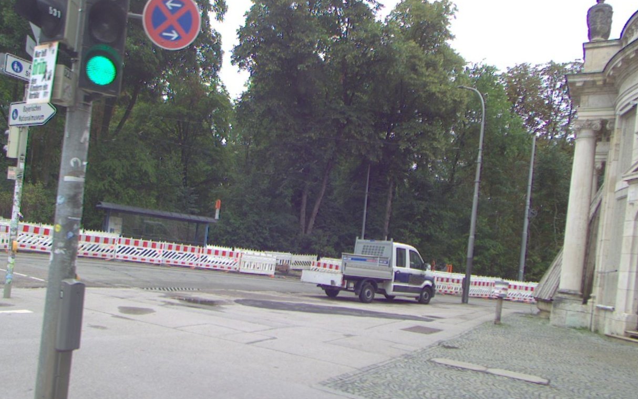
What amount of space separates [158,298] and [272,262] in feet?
49.4

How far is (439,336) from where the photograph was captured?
11095 millimetres

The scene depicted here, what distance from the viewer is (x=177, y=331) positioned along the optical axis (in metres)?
7.90

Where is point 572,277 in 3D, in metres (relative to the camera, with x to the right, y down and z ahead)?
(7.46, 2.25, 15.64)

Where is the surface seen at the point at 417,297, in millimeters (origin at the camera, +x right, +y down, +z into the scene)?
(4004, 3879, 21185)

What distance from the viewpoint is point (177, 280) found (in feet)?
61.6

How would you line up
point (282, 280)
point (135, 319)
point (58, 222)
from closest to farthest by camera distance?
point (135, 319) → point (282, 280) → point (58, 222)

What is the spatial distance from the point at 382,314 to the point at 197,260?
13.0 meters

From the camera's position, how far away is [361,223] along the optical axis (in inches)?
1632

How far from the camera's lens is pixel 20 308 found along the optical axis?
846 centimetres

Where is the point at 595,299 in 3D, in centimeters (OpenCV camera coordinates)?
(791, 281, 1519)

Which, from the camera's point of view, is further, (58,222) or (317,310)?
(58,222)

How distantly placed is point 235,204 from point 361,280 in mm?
18134

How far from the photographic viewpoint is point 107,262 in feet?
70.2

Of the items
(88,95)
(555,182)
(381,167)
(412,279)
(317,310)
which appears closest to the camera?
(88,95)

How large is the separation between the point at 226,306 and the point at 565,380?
7639mm

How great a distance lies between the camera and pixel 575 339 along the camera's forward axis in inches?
494

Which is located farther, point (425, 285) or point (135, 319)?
point (425, 285)

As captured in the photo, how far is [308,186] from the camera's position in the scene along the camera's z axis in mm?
38232

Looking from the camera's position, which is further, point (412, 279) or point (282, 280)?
point (282, 280)

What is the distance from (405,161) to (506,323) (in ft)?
84.7

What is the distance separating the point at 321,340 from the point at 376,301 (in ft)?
38.2

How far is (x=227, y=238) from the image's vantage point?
3446 cm
